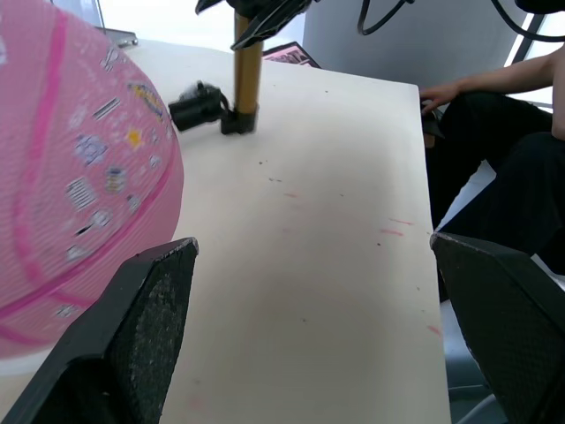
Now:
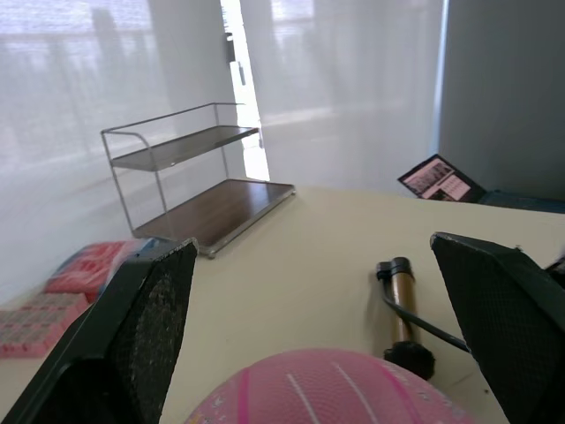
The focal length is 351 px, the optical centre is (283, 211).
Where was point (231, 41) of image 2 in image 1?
out of view
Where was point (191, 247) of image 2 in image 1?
on the gripper
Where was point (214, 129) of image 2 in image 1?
out of view
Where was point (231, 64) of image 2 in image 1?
out of view
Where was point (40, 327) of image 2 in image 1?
out of view
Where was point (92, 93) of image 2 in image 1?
out of view
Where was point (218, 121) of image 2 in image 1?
out of view
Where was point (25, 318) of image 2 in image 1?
out of view
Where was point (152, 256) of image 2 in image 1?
on the gripper
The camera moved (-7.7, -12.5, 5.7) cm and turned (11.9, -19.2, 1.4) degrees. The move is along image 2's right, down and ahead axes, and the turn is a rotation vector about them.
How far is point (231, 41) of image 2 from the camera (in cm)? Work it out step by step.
Match in image 1: out of view, so can't triangulate
Estimated depth ≈ 91.4 cm
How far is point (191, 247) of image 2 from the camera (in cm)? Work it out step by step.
Match in image 1: it moves with the camera, so can't triangulate
Estimated depth ≈ 10.0 cm
